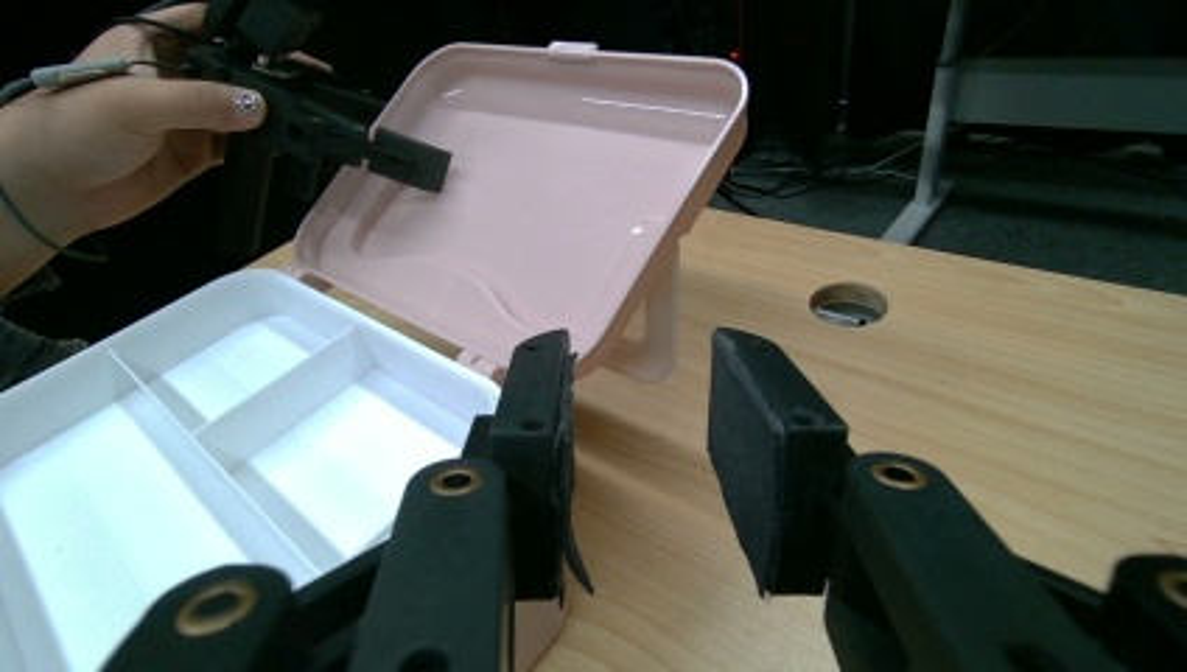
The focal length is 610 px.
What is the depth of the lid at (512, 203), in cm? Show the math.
Actual span ~ 16.4 cm
Edge pixels: (457, 345), (575, 45)
Apparent span = sqrt((575 - 457)**2 + (345 - 45)**2) = 322 px
Depth = focal length * actual span / apparent span = 610 * 16.4 / 322 = 31.1 cm
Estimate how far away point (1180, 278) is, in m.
1.316
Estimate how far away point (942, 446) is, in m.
0.315
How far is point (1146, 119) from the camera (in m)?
1.304
